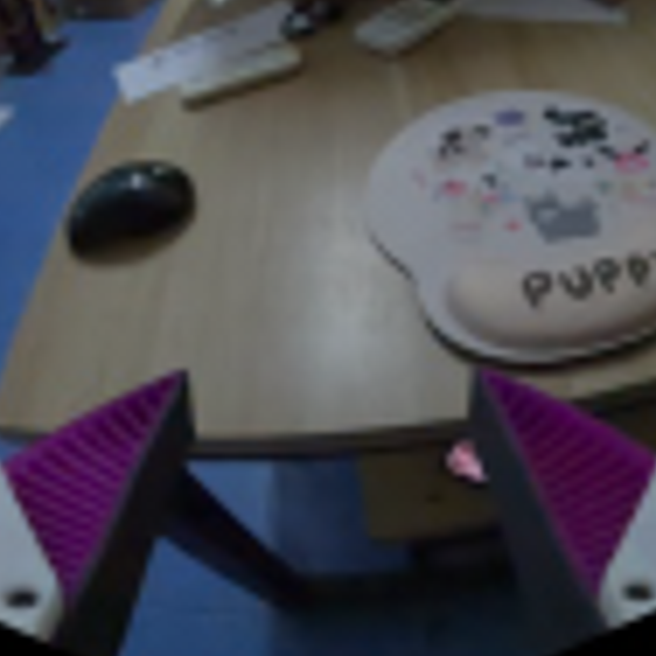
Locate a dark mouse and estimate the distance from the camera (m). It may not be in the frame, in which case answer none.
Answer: (136,205), 0.421 m
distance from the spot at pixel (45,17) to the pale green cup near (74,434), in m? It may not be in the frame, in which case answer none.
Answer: none
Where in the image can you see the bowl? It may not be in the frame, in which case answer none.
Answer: none
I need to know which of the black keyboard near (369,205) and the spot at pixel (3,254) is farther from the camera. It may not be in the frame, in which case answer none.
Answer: none
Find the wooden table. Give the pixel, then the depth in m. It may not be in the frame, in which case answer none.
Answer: (268,331), 0.363 m
